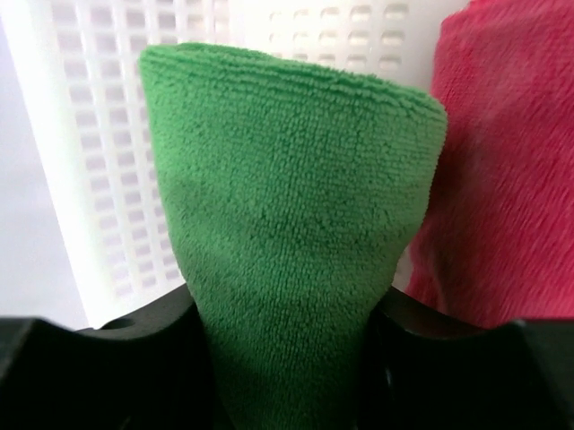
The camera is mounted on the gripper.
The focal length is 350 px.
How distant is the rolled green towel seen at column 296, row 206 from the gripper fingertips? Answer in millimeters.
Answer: 85 mm.
